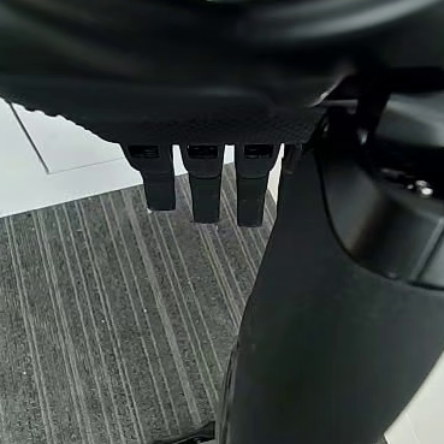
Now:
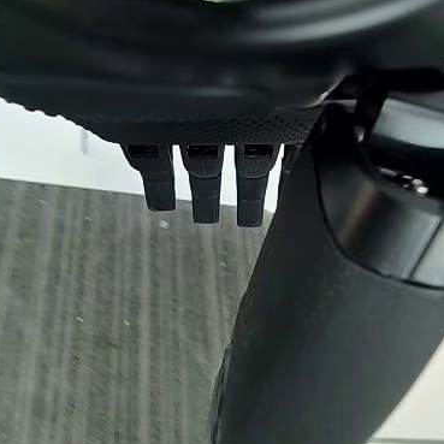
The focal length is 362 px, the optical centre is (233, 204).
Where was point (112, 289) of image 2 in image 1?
[122, 286]
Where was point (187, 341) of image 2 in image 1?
[205, 308]
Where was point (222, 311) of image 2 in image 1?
[229, 269]
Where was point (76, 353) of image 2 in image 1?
[109, 350]
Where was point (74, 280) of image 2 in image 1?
[85, 290]
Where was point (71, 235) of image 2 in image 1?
[69, 250]
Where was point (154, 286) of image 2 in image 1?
[160, 271]
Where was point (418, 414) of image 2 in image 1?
hidden
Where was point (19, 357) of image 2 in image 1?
[62, 369]
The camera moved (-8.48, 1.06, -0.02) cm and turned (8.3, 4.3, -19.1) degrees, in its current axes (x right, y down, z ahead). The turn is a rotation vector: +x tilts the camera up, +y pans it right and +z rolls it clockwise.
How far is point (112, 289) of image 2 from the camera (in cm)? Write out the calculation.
In image 1: (122, 286)
Lens distortion: small
With the camera's turn undone = (122, 286) rotated by (-8.3, -4.3, 19.1) degrees = (56, 297)
Disparity in x = 56 − 112 = -56 px
Pixels from centre = 56 − 233 = -177 px
Depth = (focal length × move right − pixels from centre × move ahead) ÷ disparity = (362 × (-8.48) − (-177) × (-0.02)) ÷ (-56) = (-3069.76 − 3.54) ÷ (-56) = -3073.3 ÷ (-56) = 54.9 cm
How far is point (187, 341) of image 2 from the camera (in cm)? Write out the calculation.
In image 1: (205, 308)
Lens distortion: small
With the camera's turn undone = (205, 308) rotated by (-8.3, -4.3, 19.1) degrees = (132, 347)
Disparity in x = 132 − 187 = -55 px
Pixels from centre = 132 − 233 = -101 px
Depth = (focal length × move right − pixels from centre × move ahead) ÷ disparity = (362 × (-8.48) − (-101) × (-0.02)) ÷ (-55) = (-3069.76 − 2.02) ÷ (-55) = -3071.78 ÷ (-55) = 55.9 cm
